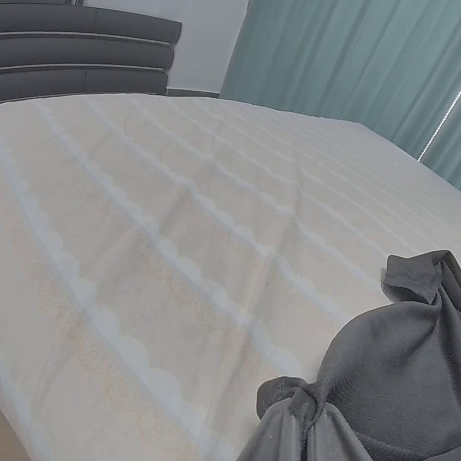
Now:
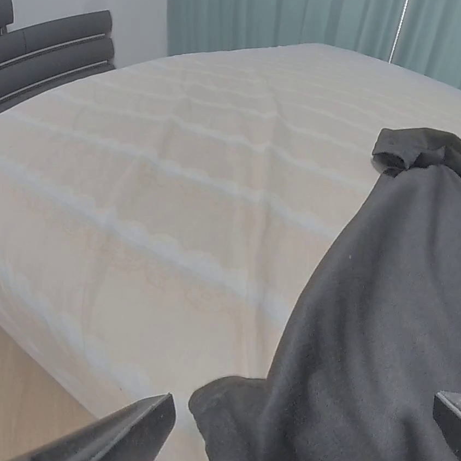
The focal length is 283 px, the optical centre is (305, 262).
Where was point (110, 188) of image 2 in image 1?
[99, 256]
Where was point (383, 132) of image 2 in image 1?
[391, 259]
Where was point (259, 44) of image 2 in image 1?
[305, 105]
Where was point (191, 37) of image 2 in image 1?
[247, 80]
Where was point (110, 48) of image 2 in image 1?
[169, 59]
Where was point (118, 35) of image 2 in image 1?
[180, 50]
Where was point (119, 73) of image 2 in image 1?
[161, 102]
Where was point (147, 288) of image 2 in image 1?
[103, 398]
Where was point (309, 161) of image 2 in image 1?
[308, 281]
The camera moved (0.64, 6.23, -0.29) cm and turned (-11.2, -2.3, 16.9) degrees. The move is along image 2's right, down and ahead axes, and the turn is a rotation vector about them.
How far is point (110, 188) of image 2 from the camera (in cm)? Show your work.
Match in image 1: (99, 256)
Lens distortion: too large to triangulate
Estimated depth: about 19.4 cm
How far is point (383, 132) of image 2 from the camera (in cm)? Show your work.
Match in image 1: (391, 259)
Lens distortion: too large to triangulate
Estimated depth: about 29.1 cm
